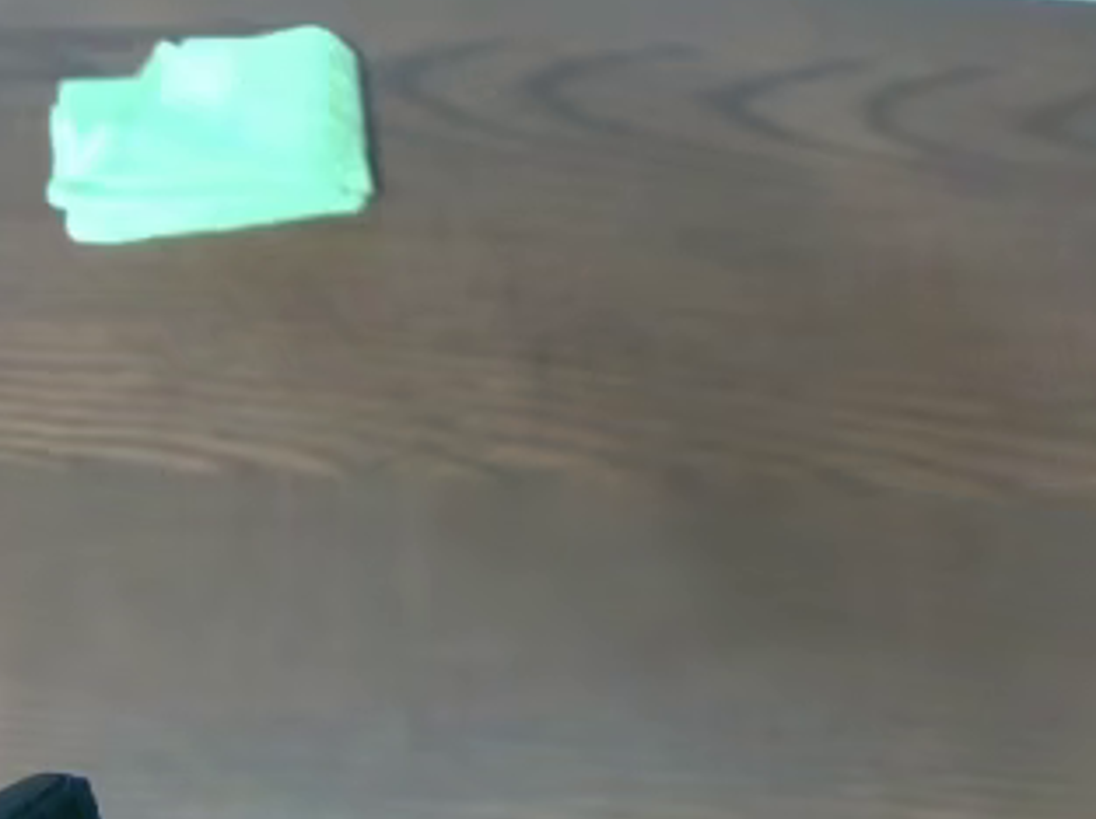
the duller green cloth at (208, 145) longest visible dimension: 16.3cm
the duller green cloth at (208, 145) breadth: 11.2cm
